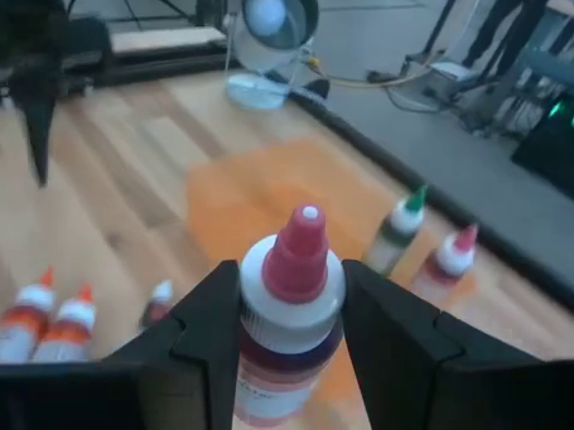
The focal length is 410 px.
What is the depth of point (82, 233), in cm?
41.0
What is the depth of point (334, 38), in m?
3.517
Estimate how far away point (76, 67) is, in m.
0.298
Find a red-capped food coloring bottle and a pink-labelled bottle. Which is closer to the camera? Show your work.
Red-capped food coloring bottle: pixel (20, 328), depth ~ 29.3 cm
Pink-labelled bottle: pixel (447, 264), depth ~ 36.1 cm
Comparison: 29.3 < 36.1
Closer to the camera: red-capped food coloring bottle
